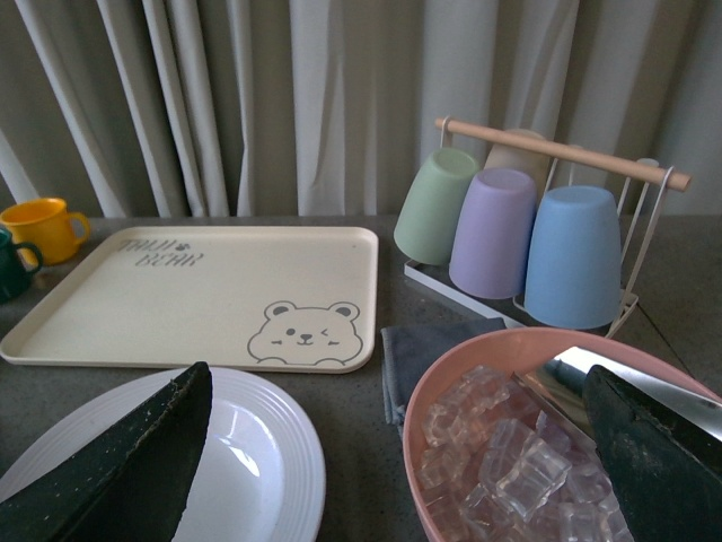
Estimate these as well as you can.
Taking depth into account, what's the distance between the surface at (256, 446) and the surface at (243, 143)?
=> 453mm.
Can you tell how far the surface at (201, 318) is from the camera?
=> 490mm.
The surface at (535, 278) — depth?
=> 387mm.
what is distance of the surface at (579, 40) to the camera
=> 539mm.
What distance separates the surface at (455, 238) from the camera?
=> 432mm.
How far is the surface at (243, 143) from where the picture was taken?
=> 645mm.
Along the viewing direction, how far away is the surface at (256, 446)?
=> 335mm.
At what distance from the camera does the surface at (602, 99) appear?
=> 573mm.
